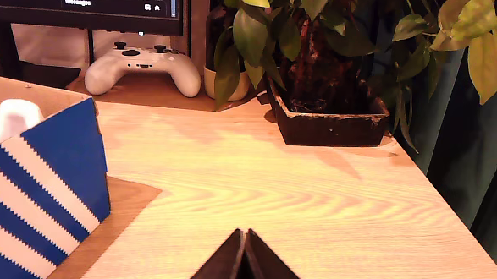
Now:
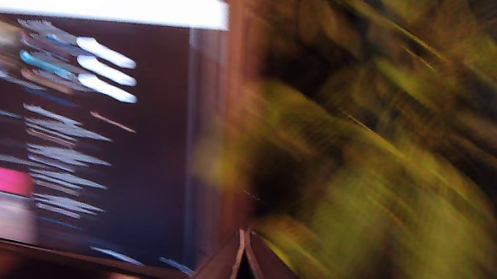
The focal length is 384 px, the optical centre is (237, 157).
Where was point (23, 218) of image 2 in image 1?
out of view
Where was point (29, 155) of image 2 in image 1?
out of view
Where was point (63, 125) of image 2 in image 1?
out of view
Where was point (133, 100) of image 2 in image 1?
out of view
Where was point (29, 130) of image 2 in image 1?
out of view
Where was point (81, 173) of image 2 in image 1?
out of view
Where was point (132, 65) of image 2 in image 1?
out of view
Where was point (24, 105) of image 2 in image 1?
out of view
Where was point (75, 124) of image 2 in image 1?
out of view
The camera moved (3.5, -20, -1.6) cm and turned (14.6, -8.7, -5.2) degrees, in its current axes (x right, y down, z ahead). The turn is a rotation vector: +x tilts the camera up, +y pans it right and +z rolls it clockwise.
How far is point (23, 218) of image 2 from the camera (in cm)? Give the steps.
Match in image 1: out of view, so can't triangulate
Depth: about 51.0 cm
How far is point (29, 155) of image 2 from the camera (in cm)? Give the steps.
Match in image 1: out of view, so can't triangulate
Depth: about 48.6 cm
